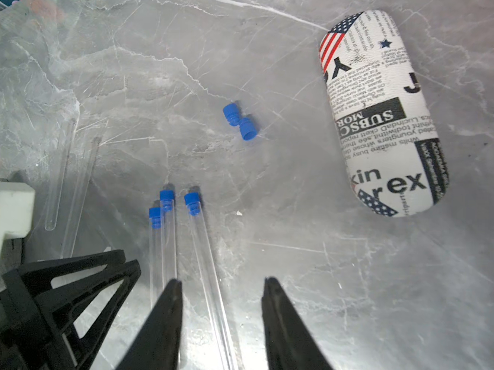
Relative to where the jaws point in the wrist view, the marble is 8 cm up.
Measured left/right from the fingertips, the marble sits 4 cm left.
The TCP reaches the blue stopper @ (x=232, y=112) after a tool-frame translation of 2 cm right, 0 cm up and 19 cm forward.
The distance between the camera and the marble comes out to 34 cm.
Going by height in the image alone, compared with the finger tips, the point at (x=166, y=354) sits lower.
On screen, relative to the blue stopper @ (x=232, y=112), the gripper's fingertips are lower.
